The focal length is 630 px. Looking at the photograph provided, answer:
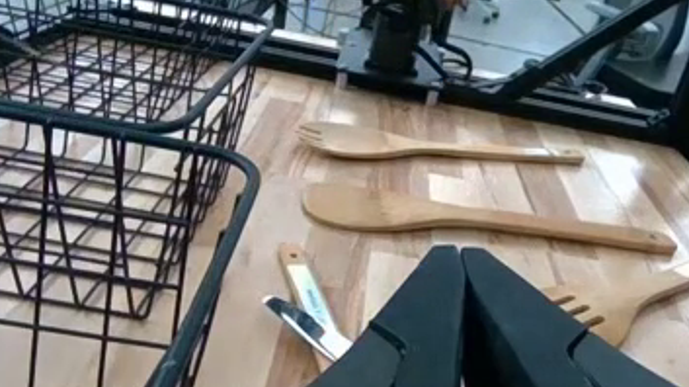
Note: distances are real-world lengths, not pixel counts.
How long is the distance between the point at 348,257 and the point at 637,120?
22.21 inches

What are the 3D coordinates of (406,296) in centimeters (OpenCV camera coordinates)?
(0.9, 1.4, 8.5)

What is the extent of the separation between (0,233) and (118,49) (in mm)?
434

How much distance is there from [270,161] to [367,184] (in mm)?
85

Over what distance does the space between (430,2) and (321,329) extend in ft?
1.677

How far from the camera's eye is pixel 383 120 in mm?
684

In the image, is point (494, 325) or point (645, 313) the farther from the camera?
point (645, 313)

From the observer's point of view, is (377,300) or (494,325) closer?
(494,325)

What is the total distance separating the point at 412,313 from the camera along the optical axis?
7.9 centimetres

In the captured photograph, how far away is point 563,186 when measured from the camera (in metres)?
0.612

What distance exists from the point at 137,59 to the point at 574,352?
739 millimetres

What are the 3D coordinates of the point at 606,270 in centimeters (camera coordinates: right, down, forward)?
(20.3, 6.0, 47.4)

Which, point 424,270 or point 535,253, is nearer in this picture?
point 424,270

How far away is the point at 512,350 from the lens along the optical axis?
0.229ft

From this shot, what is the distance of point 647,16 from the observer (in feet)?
2.340

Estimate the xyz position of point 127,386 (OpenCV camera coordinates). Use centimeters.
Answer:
(-10.0, 9.0, 30.7)

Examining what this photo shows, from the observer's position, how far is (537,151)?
67.2 centimetres

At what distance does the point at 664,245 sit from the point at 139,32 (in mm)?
647

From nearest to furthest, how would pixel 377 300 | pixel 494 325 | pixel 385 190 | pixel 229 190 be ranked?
pixel 494 325 < pixel 377 300 < pixel 229 190 < pixel 385 190

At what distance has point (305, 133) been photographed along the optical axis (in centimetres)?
60.0

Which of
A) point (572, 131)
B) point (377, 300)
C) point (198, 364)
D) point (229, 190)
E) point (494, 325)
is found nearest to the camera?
point (494, 325)

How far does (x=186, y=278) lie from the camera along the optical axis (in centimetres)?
37.3

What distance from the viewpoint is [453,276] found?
0.091 metres
